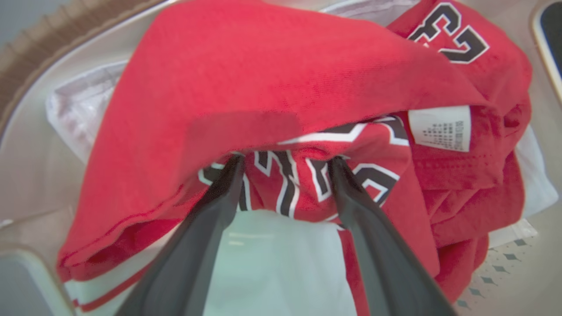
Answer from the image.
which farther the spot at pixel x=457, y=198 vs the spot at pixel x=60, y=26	the spot at pixel x=457, y=198
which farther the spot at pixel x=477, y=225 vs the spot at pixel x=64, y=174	the spot at pixel x=477, y=225
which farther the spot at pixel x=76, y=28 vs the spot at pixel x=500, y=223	the spot at pixel x=500, y=223
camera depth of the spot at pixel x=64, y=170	10.6 cm
